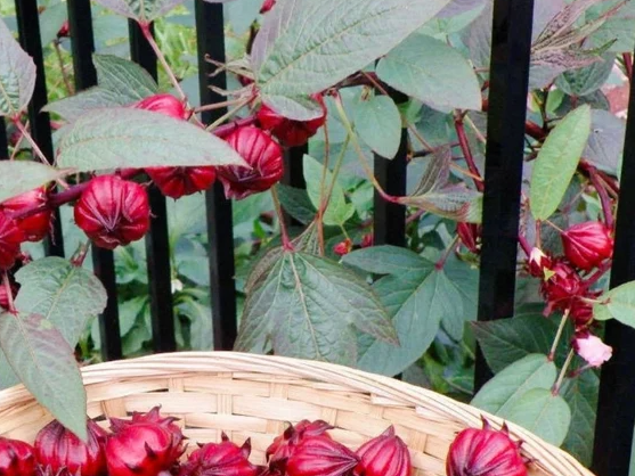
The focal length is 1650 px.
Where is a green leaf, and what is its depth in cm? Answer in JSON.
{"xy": [338, 33], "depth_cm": 72.2}
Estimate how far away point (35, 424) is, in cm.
82.9
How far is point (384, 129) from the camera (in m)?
0.867
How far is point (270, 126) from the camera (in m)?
0.816
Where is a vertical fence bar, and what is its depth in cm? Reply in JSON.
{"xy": [156, 226], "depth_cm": 108.4}
